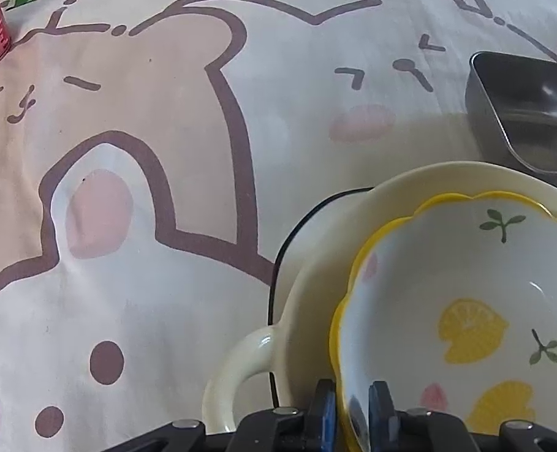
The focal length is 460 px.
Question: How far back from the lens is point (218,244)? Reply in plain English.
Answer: Seen from the camera, point (218,244) lies at a depth of 0.245 metres.

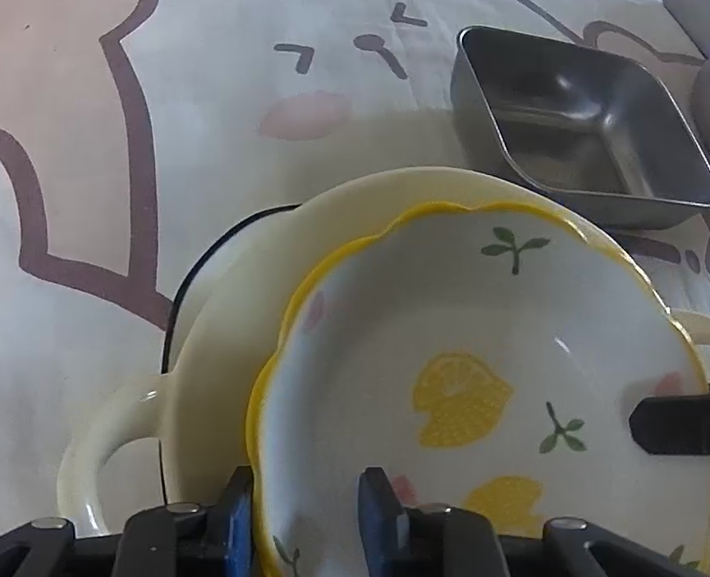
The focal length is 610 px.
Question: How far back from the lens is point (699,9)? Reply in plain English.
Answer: Seen from the camera, point (699,9) lies at a depth of 0.432 metres.

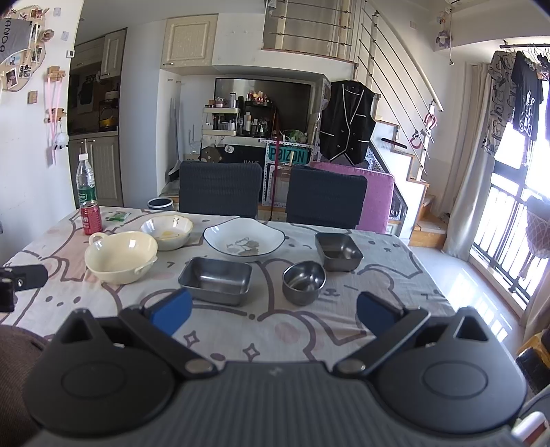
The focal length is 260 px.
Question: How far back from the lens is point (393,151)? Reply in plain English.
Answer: Seen from the camera, point (393,151) lies at a depth of 2.096 metres.

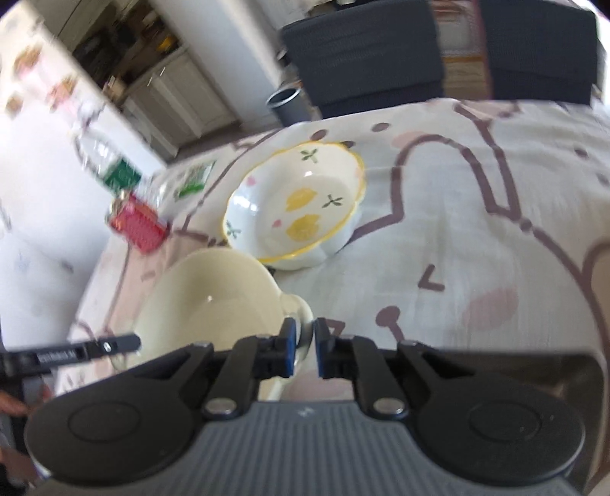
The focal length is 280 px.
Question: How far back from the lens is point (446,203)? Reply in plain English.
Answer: Seen from the camera, point (446,203) lies at a depth of 0.236 metres.

